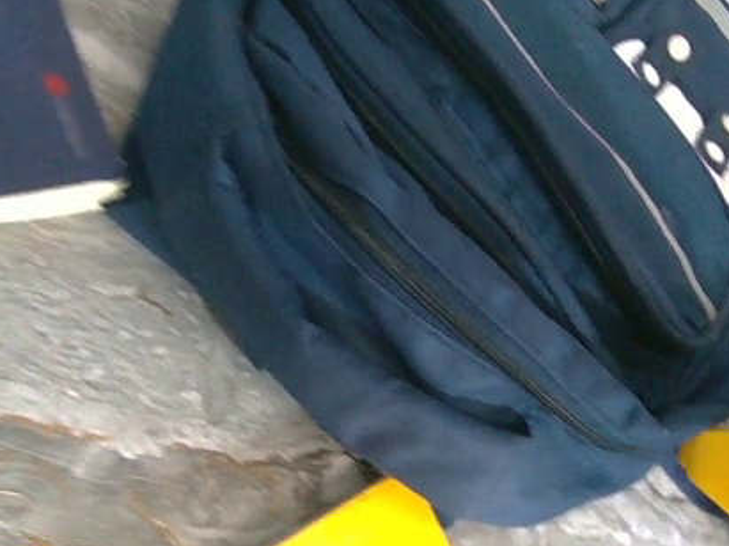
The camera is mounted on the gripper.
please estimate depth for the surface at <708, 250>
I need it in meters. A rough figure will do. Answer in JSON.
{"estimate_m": 0.32}
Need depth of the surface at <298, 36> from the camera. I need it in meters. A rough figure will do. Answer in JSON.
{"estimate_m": 0.24}
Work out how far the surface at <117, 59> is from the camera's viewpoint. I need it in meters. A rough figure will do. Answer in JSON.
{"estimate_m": 0.27}
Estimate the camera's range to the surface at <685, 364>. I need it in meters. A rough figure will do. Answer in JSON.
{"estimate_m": 0.29}
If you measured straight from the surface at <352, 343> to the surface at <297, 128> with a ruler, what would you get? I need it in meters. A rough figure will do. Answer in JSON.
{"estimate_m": 0.07}
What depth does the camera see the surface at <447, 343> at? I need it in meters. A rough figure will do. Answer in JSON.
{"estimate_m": 0.22}
